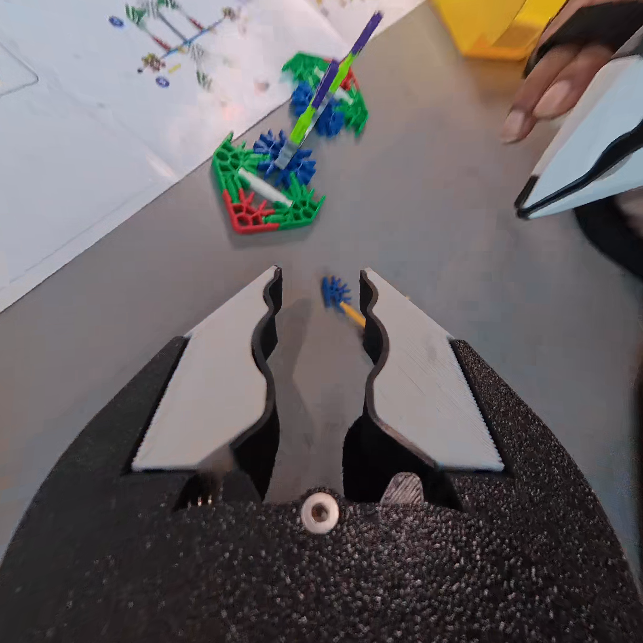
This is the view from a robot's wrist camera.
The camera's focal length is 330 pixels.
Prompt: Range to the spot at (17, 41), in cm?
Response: 14.5cm

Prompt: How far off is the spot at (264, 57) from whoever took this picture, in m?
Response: 0.209m

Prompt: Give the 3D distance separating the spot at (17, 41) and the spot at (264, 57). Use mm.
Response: 129mm

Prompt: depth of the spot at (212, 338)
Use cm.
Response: 9.5cm

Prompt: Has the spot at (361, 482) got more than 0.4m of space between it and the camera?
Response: No

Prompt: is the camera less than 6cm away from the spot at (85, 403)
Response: No

